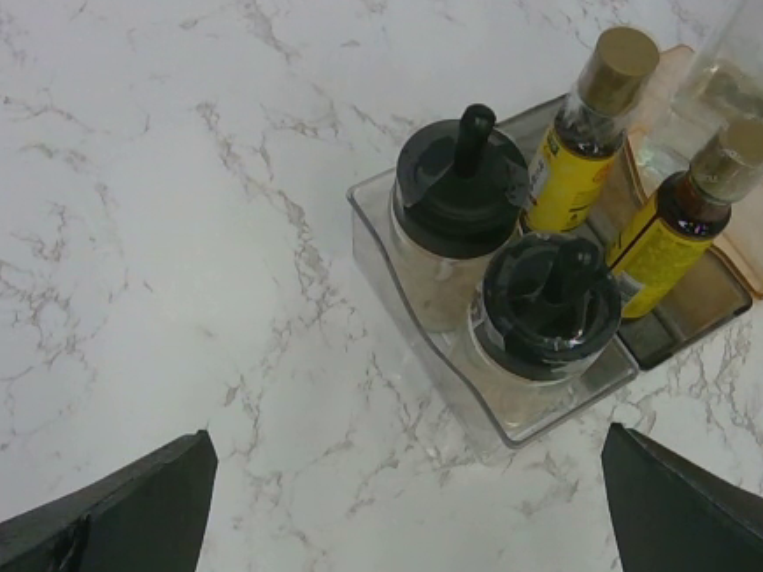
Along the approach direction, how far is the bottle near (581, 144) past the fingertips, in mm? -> 209 mm along the approach axis.
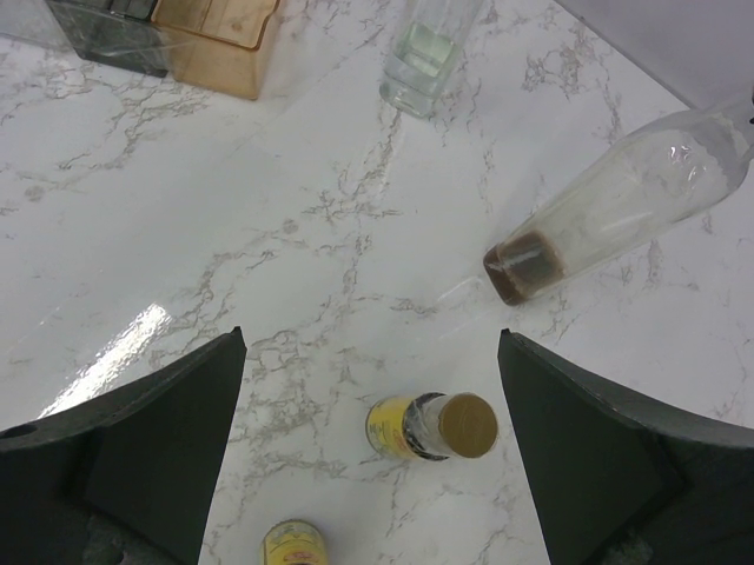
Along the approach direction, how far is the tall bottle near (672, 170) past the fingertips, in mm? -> 107 mm along the approach axis.
